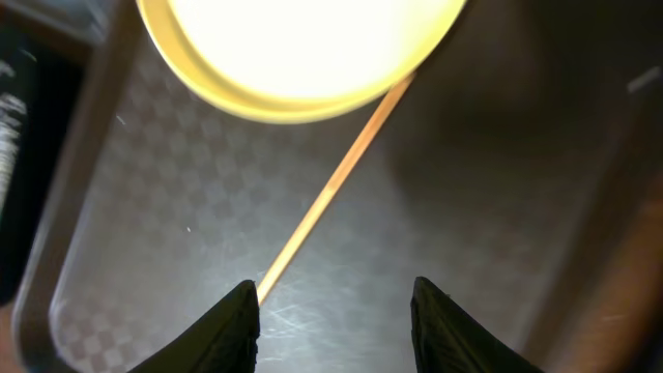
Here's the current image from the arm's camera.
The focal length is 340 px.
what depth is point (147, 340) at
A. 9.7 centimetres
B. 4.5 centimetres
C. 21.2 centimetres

C. 21.2 centimetres

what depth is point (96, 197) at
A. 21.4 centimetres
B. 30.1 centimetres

A. 21.4 centimetres

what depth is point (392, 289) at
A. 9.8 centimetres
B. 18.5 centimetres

B. 18.5 centimetres

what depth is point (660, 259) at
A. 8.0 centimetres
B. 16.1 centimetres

B. 16.1 centimetres

